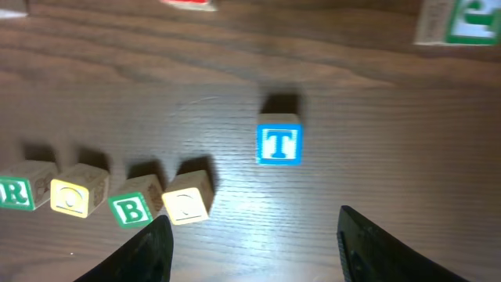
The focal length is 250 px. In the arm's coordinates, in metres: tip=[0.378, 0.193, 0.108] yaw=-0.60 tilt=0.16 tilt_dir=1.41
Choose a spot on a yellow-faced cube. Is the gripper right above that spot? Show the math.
Yellow-faced cube: at (189, 195)
Going straight down, the gripper lands at: (257, 155)
Error right in the image ≈ -0.050 m
Error up in the image ≈ -0.034 m
Image right, in the arm's axes = (cos(yaw), sin(yaw)) = (cos(-0.60), sin(-0.60)) = (0.825, -0.565)
Image up, in the arm's axes = (-sin(yaw), cos(yaw)) = (0.565, 0.825)
Move = error right × image right + error up × image up = -0.050 × (0.825, -0.565) + (-0.034) × (0.565, 0.825) = (-0.060, 0.000) m
New position = tip + move = (0.378, 0.193) + (-0.060, 0.000) = (0.318, 0.193) m
Length of the move = √((-0.060)² + 0.000²) = 0.060 m
Lined up (within 0.02 m)? 0.060 ≥ 0.02, so no
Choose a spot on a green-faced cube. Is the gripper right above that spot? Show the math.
Green-faced cube: at (136, 204)
Going straight down, the gripper lands at: (257, 155)
Error right in the image ≈ -0.093 m
Error up in the image ≈ -0.044 m
Image right, in the arm's axes = (cos(yaw), sin(yaw)) = (cos(-0.60), sin(-0.60)) = (0.825, -0.565)
Image up, in the arm's axes = (-sin(yaw), cos(yaw)) = (0.565, 0.825)
Move = error right × image right + error up × image up = -0.093 × (0.825, -0.565) + (-0.044) × (0.565, 0.825) = (-0.102, 0.016) m
New position = tip + move = (0.378, 0.193) + (-0.102, 0.016) = (0.276, 0.209) m
Length of the move = √((-0.102)² + 0.016²) = 0.103 m
Lined up (within 0.02 m)? 0.103 ≥ 0.02, so no
